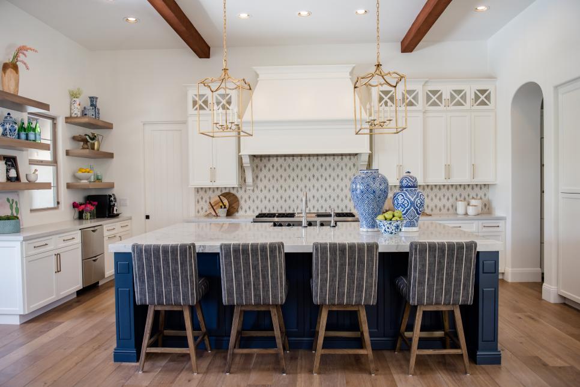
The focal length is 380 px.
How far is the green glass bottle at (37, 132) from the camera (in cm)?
422.3
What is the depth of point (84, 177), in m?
5.203
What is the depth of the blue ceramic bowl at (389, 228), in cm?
298.2
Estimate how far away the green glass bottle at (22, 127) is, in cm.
408.6
